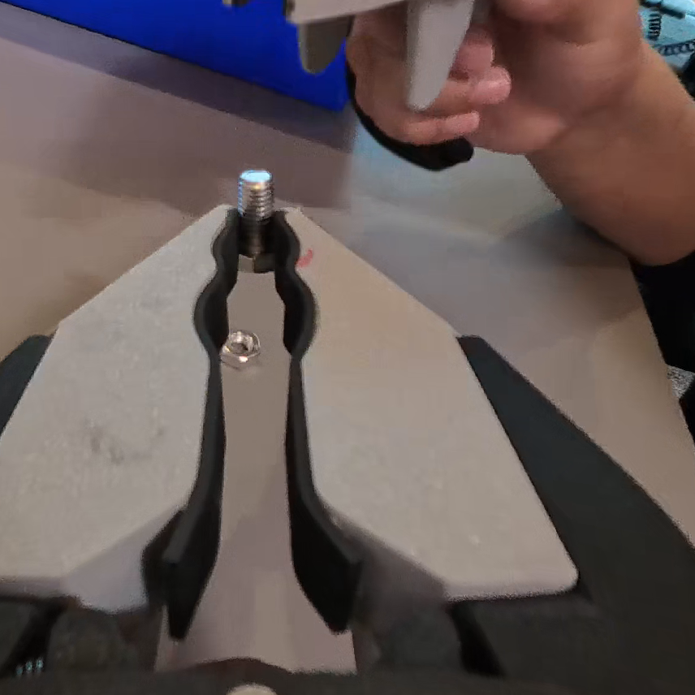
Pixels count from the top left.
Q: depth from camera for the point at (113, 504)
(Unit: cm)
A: ~7.1 centimetres
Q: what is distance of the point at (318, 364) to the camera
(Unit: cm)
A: ~9.2 centimetres
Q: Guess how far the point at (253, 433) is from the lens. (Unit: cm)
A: ~21.5 centimetres
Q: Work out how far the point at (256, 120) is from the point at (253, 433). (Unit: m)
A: ~0.190 metres
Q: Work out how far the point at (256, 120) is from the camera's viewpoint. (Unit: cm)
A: ~33.2 centimetres
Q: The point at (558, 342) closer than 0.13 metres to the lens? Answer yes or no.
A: no
